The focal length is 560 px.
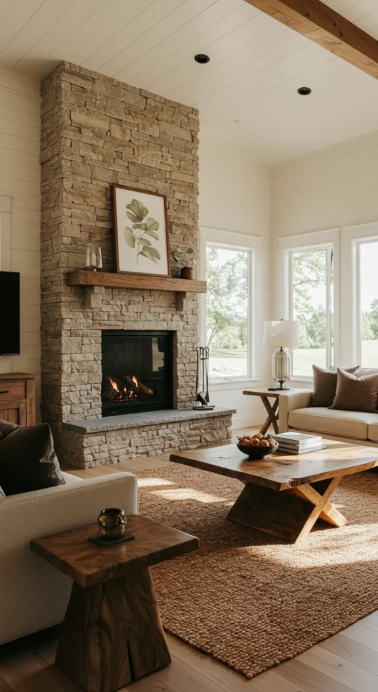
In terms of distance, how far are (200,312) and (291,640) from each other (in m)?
4.67

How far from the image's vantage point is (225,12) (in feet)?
13.1

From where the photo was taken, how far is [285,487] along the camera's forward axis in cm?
272

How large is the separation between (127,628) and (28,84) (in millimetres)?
4743

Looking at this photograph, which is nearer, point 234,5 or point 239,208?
point 234,5

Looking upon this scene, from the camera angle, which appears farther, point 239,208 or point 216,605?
point 239,208

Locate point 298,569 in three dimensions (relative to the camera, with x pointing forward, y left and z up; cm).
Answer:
(267, -52, -107)

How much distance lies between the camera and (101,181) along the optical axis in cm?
509

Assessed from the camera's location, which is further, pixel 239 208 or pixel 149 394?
pixel 239 208

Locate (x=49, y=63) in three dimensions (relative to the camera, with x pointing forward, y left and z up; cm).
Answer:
(476, 119, 242)

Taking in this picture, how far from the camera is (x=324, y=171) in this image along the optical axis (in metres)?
6.66

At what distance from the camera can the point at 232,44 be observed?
4.40m

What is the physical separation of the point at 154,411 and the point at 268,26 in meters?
3.49

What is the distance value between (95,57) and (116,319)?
7.36 ft

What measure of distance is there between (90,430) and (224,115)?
355cm

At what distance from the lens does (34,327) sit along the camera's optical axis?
16.7ft

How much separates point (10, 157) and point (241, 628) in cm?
431

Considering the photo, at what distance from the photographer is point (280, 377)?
240 inches

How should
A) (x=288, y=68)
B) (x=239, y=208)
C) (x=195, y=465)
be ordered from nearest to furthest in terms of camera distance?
(x=195, y=465), (x=288, y=68), (x=239, y=208)

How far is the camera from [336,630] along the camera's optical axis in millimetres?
2127

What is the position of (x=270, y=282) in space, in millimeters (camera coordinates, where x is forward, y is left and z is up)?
(7379, -1075, 837)

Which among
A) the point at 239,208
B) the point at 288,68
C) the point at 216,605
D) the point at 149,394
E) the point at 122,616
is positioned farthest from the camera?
the point at 239,208

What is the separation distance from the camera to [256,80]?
16.4 ft
